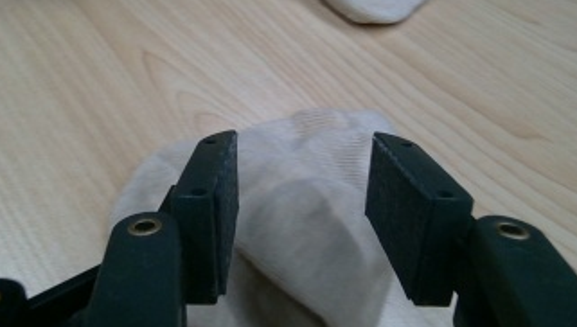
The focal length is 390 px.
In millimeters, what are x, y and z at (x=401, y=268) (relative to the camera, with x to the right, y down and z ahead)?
(24, 23, 86)

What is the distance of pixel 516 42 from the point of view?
0.785 ft

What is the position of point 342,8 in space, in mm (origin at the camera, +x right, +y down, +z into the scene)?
(30, -88, 218)

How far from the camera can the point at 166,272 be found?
5.8 centimetres

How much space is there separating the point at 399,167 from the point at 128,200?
3.65 inches

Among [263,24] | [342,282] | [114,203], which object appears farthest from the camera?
[263,24]

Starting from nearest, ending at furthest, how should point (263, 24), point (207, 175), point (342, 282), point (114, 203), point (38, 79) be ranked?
point (207, 175) → point (342, 282) → point (114, 203) → point (38, 79) → point (263, 24)

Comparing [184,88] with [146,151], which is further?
[184,88]

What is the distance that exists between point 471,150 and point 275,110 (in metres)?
0.092

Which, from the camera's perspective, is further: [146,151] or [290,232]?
[146,151]

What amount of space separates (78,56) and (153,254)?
0.493ft

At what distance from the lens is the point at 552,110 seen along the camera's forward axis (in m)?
0.208

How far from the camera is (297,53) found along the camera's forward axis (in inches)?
7.90

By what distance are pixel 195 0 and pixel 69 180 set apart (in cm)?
12.4

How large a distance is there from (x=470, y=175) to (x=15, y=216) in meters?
0.178

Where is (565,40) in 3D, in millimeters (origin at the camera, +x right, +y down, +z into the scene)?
(175, -78, 250)

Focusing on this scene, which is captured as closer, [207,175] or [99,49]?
[207,175]

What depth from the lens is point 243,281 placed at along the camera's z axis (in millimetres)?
112

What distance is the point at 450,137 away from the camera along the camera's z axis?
0.605ft

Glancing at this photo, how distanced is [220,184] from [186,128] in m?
0.088

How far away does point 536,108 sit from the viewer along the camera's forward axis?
207 mm

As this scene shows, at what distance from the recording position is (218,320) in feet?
0.370

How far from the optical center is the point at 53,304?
62 millimetres
